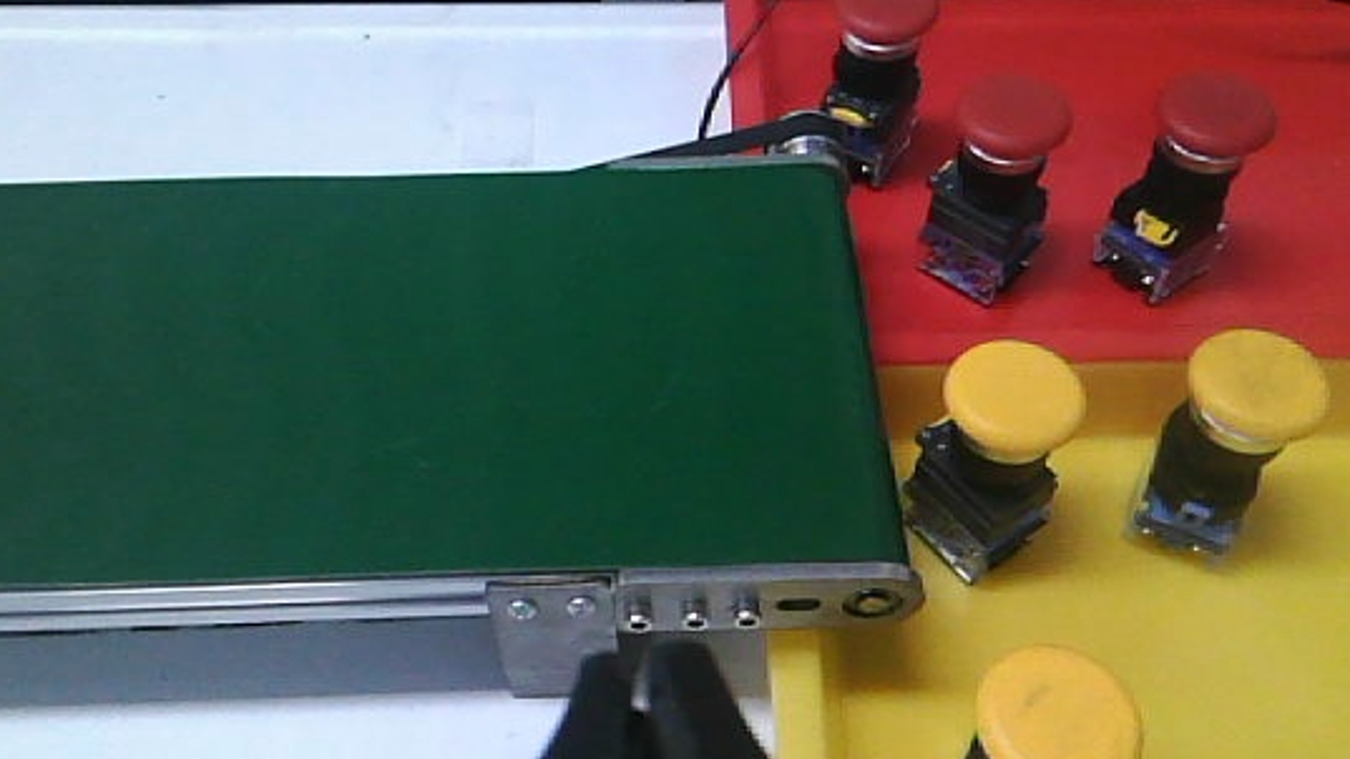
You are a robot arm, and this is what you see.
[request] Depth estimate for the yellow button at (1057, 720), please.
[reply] 28.6 cm or so.
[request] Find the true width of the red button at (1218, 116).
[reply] About 3.6 cm.
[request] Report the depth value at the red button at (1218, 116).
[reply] About 40.4 cm.
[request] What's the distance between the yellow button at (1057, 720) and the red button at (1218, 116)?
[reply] Just about 22.3 cm.
